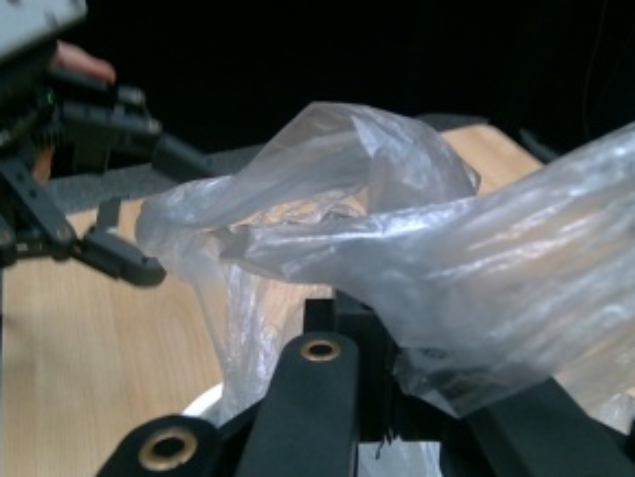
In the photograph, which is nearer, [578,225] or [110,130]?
[578,225]

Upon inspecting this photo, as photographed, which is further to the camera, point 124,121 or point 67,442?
point 67,442

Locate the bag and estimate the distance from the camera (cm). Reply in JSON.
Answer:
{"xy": [532, 267], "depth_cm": 6.6}

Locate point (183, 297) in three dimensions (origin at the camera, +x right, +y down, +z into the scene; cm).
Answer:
(-11.7, 5.2, 42.2)

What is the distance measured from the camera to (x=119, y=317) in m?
0.405

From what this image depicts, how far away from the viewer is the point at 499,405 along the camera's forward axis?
0.061 metres

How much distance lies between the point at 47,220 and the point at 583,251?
0.219 metres

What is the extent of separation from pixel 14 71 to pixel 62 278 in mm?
270

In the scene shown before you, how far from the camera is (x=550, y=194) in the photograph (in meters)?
0.068

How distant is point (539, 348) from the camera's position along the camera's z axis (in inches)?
2.51

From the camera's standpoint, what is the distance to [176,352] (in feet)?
1.251

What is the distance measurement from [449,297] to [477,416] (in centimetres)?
1.7

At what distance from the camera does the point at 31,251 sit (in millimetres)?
215

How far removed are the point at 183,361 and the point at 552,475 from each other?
1.172 feet

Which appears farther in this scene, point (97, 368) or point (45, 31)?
point (97, 368)

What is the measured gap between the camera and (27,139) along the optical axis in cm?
23.2

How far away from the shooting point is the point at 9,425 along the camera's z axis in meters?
0.339

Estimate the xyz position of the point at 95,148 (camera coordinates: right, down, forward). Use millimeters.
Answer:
(-119, -49, 261)
